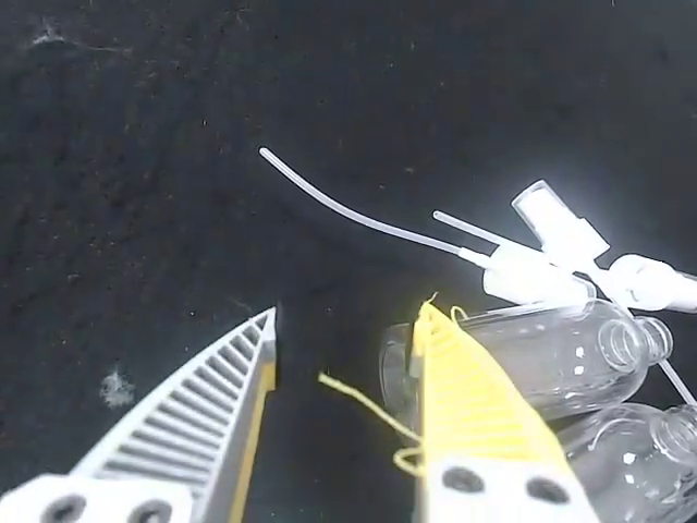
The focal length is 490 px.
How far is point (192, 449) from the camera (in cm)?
8.6
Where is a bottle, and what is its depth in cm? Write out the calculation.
Position in the image: (577, 359)
Edge pixels: (561, 307), (582, 412)
Apparent size = sqrt((582 - 561)^2 + (412 - 307)^2) = 107 px
Actual size ≈ 3.9 cm
Depth = focal length * actual size / apparent size = 490 * 3.9 / 107 = 17.9 cm
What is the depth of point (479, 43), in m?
0.277
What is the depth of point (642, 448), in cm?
17.8
